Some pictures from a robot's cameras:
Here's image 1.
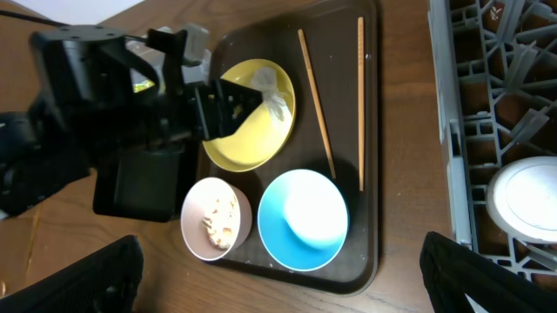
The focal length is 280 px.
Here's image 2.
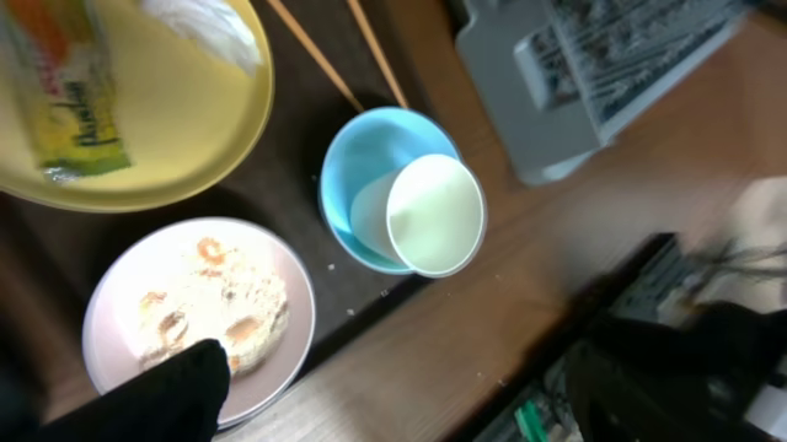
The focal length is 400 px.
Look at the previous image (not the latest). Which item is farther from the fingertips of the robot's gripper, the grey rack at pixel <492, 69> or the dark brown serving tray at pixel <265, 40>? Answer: dark brown serving tray
